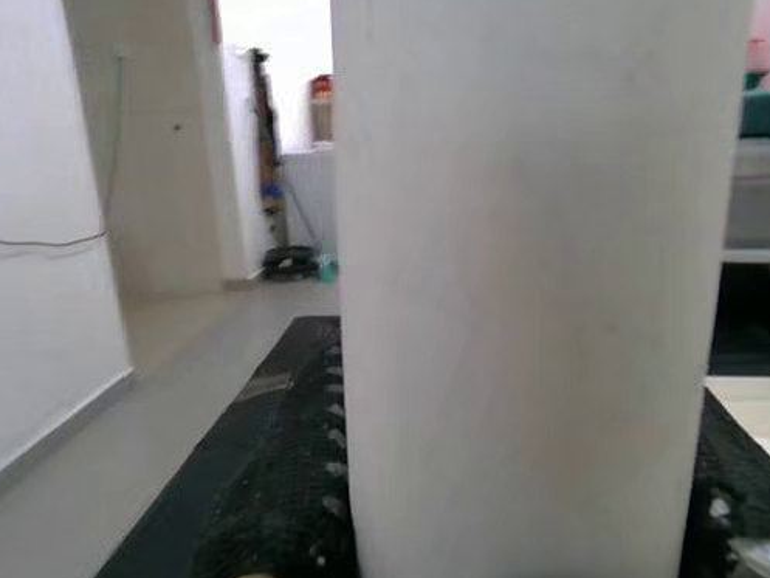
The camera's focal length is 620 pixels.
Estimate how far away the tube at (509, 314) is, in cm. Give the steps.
Physical size ≈ 3.6 cm
Edges: (341, 314), (713, 314)
Size in the image = 713 − 341 = 372 px
Depth = focal length × physical size ÷ size in the image = 620 × 3.6 ÷ 372 = 6.0 cm
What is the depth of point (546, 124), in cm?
5.4
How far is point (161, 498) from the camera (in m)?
0.442
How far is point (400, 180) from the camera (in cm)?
5.7
